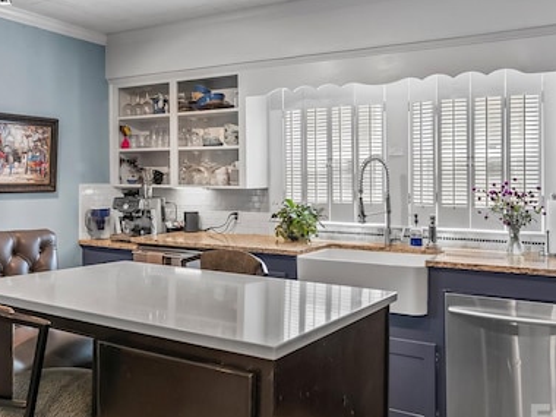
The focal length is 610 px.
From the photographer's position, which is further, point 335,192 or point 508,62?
point 335,192

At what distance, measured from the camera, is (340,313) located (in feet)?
5.54

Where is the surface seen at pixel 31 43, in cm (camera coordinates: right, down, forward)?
(-173, -116, 408)

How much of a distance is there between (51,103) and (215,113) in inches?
47.1

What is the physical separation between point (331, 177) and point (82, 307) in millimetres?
2762

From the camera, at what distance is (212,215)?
186 inches

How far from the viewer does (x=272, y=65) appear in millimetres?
4135

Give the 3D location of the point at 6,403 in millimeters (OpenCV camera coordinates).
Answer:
(-708, 509, 1554)

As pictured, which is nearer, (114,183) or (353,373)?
(353,373)

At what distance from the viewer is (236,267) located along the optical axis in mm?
2572

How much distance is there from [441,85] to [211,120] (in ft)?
5.86

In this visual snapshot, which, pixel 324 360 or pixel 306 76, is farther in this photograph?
pixel 306 76

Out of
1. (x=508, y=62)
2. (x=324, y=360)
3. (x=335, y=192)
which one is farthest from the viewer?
(x=335, y=192)

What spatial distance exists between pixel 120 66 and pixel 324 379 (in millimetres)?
3717

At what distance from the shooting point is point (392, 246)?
3.86 metres

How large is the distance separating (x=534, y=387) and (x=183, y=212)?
279 centimetres

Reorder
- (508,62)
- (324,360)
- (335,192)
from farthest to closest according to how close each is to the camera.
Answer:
(335,192), (508,62), (324,360)

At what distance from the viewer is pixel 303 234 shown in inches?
159

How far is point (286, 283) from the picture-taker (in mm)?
2211

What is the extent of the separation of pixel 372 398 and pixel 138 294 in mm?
778

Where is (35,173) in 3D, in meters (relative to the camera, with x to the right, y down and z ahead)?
(-1.69, -0.24, 4.11)

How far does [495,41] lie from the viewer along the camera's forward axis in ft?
11.5

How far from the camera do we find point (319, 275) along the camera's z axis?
3.49 meters
